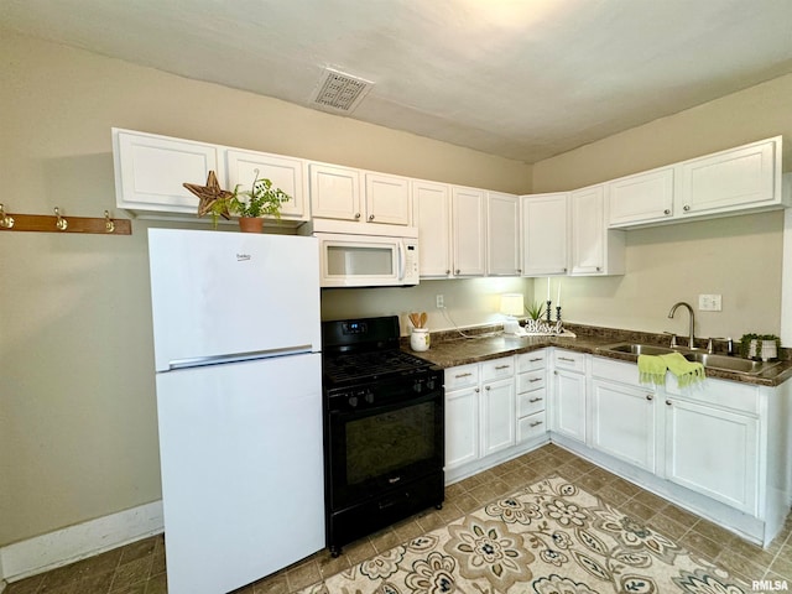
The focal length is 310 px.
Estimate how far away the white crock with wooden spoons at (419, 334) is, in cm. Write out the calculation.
Edge pixels: (418, 312), (420, 352)
True size ~ 32.7 cm
Size in the image = sqrt((420 - 418)**2 + (352 - 312)**2) = 40 px
Depth = focal length * true size / size in the image = 310 * 32.7 / 40 = 253.4 cm
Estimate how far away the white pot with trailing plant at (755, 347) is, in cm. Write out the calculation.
Edge pixels: (740, 344), (780, 346)
True size ~ 26.8 cm
Size in the image = sqrt((780 - 740)**2 + (346 - 344)**2) = 40 px
Depth = focal length * true size / size in the image = 310 * 26.8 / 40 = 207.7 cm
